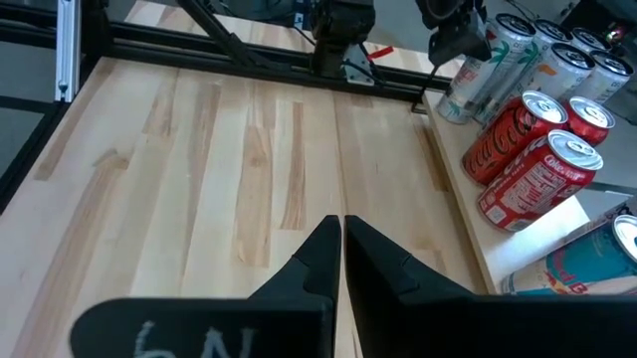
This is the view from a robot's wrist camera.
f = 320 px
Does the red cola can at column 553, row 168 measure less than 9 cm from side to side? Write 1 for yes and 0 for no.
1

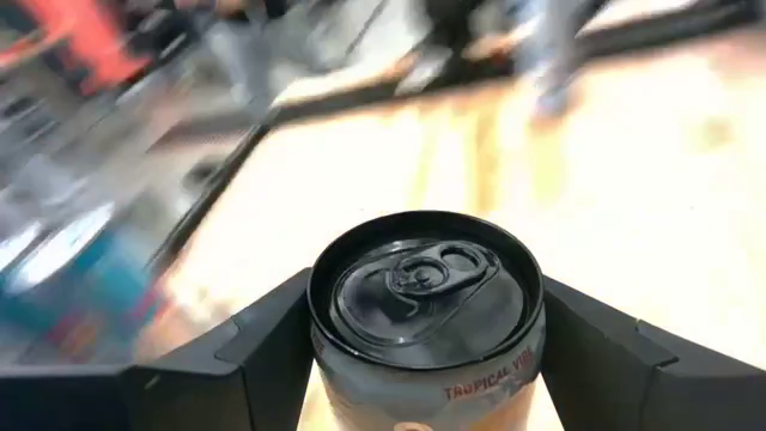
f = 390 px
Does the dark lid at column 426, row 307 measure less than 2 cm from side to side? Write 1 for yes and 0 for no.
0

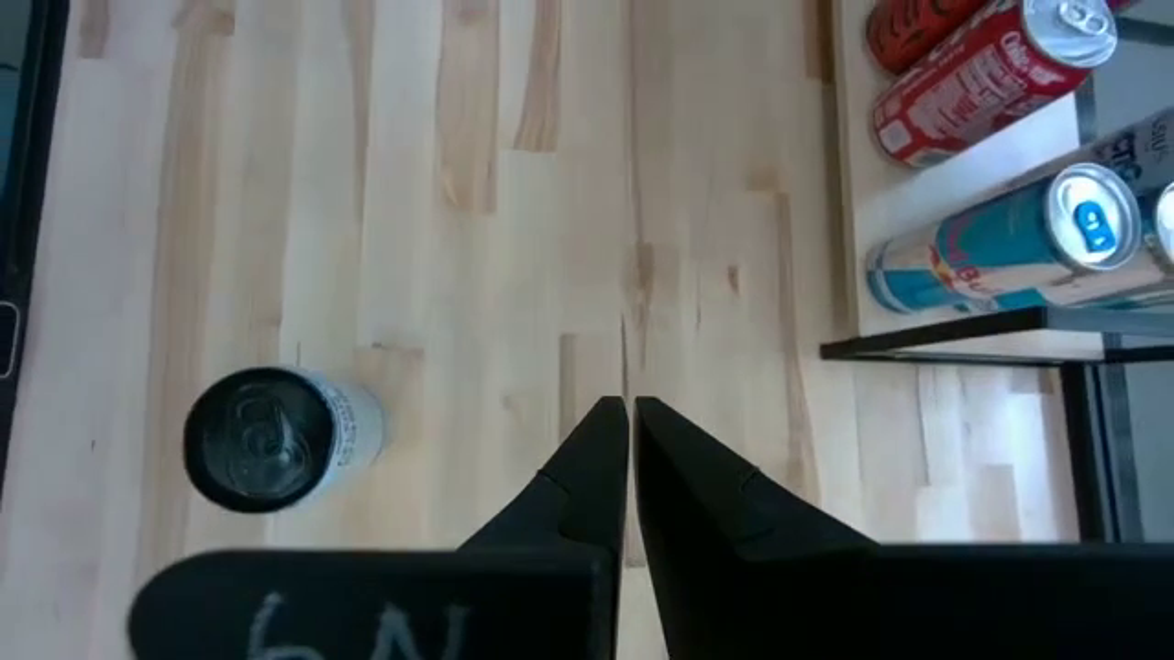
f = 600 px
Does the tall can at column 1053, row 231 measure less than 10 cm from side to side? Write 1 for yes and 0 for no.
1

